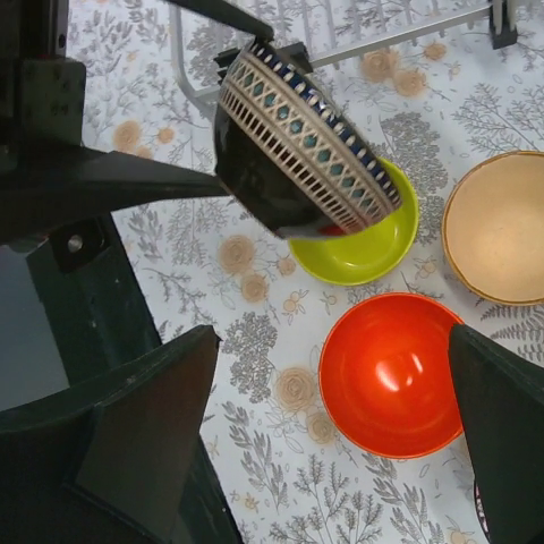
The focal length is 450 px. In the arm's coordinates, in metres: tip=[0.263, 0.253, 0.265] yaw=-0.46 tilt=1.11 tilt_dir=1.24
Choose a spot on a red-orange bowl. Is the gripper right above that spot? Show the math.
Red-orange bowl: at (384, 374)
Spot straight below the gripper: (406, 357)
Error right in the image ≈ -0.018 m
Error up in the image ≈ -0.012 m
Image right, in the arm's axes = (cos(yaw), sin(yaw)) = (cos(-0.46), sin(-0.46)) = (0.896, -0.444)
Image up, in the arm's axes = (-sin(yaw), cos(yaw)) = (0.444, 0.896)
Move = error right · image right + error up · image up = -0.018 · (0.896, -0.444) + (-0.012) · (0.444, 0.896) = (-0.021, -0.003) m
New position = tip + move = (0.263, 0.253) + (-0.021, -0.003) = (0.242, 0.250) m
Distance to move = √((-0.021)² + (-0.003)²) = 0.021 m
Lined up (within 0.02 m)? 0.021 ≥ 0.02, so no
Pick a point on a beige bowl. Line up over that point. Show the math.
Beige bowl: at (525, 227)
Spot straight below the gripper: (406, 357)
Error right in the image ≈ 0.098 m
Error up in the image ≈ 0.106 m
Image right, in the arm's axes = (cos(yaw), sin(yaw)) = (cos(-0.46), sin(-0.46)) = (0.896, -0.444)
Image up, in the arm's axes = (-sin(yaw), cos(yaw)) = (0.444, 0.896)
Move = error right · image right + error up · image up = 0.098 · (0.896, -0.444) + 0.106 · (0.444, 0.896) = (0.135, 0.051) m
New position = tip + move = (0.263, 0.253) + (0.135, 0.051) = (0.398, 0.304) m
Distance to move = √(0.135² + 0.051²) = 0.144 m
Lined up already (within 0.02 m)? 0.144 ≥ 0.02, so no
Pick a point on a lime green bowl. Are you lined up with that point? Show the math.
Lime green bowl: at (356, 260)
Spot straight below the gripper: (406, 357)
Error right in the image ≈ -0.045 m
Error up in the image ≈ 0.089 m
Image right, in the arm's axes = (cos(yaw), sin(yaw)) = (cos(-0.46), sin(-0.46)) = (0.896, -0.444)
Image up, in the arm's axes = (-sin(yaw), cos(yaw)) = (0.444, 0.896)
Move = error right · image right + error up · image up = -0.045 · (0.896, -0.444) + 0.089 · (0.444, 0.896) = (-0.001, 0.100) m
New position = tip + move = (0.263, 0.253) + (-0.001, 0.100) = (0.262, 0.353) m
Distance to move = √((-0.001)² + 0.100²) = 0.100 m
Lined up (within 0.02 m)? 0.100 ≥ 0.02, so no
